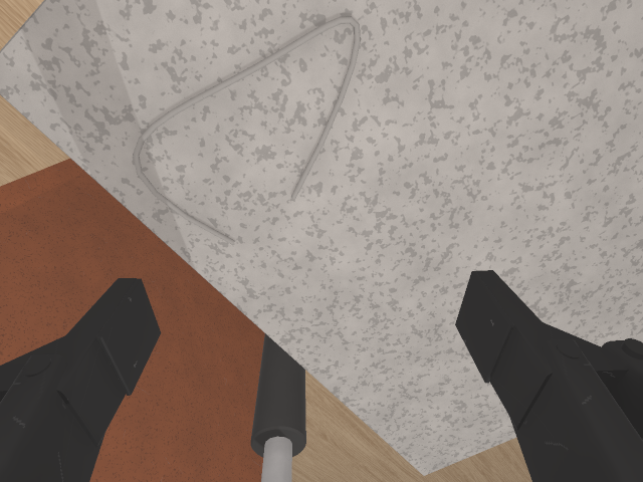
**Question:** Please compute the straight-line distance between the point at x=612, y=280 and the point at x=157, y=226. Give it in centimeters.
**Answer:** 57.4 cm

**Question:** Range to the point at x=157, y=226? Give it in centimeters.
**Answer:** 36.3 cm

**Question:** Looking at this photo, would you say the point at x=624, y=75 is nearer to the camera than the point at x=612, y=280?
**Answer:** yes

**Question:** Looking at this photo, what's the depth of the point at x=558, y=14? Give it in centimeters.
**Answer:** 29.0 cm

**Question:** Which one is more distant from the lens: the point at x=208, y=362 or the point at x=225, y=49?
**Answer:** the point at x=208, y=362

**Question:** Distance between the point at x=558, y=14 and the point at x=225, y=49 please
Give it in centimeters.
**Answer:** 29.4 cm

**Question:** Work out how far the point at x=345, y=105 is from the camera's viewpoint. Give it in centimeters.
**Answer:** 31.5 cm

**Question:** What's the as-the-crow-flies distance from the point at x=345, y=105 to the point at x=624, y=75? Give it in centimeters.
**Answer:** 27.1 cm

